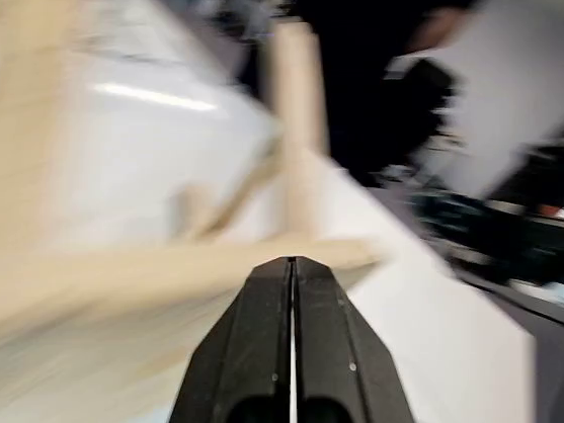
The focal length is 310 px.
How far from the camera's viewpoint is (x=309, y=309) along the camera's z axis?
0.07 m

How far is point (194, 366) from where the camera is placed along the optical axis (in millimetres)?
59

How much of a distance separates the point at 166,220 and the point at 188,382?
282 mm

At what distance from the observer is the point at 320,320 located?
6.3cm

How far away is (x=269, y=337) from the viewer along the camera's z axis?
0.06 metres

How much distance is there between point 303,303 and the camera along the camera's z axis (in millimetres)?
68

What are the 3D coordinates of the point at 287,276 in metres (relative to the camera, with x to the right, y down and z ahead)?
(0.001, 0.017, 0.079)

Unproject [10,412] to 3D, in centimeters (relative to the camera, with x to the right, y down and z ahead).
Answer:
(-9.4, 6.9, 10.0)

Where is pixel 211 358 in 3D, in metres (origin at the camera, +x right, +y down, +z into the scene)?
(-0.014, 0.030, 0.059)

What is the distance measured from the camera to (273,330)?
6.2 centimetres

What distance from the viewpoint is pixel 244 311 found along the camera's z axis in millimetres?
66

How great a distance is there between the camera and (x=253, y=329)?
0.06m

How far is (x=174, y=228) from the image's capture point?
1.034 feet
